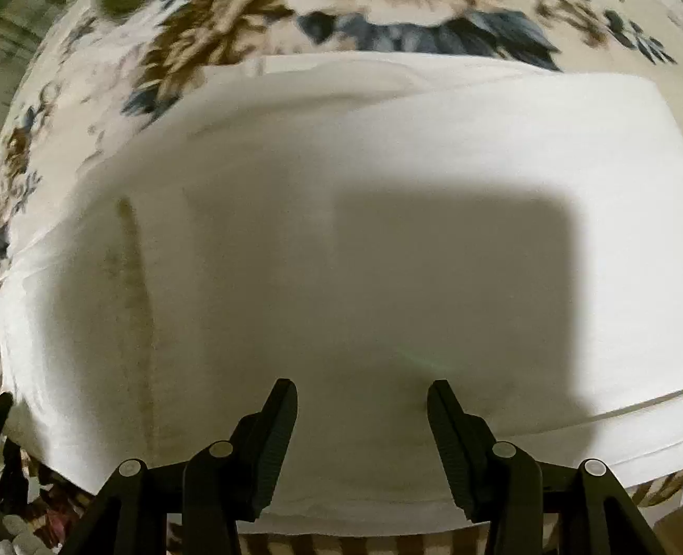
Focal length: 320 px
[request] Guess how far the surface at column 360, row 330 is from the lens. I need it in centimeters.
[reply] About 10.1 centimeters
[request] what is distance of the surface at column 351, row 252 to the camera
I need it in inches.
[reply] About 4.0 inches
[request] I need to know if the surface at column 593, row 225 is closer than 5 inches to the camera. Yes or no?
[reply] Yes
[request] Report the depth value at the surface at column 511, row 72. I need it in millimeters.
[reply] About 89 millimeters
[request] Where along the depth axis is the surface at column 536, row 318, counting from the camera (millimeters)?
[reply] About 87 millimeters
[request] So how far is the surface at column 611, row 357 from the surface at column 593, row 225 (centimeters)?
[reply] About 4.5 centimeters
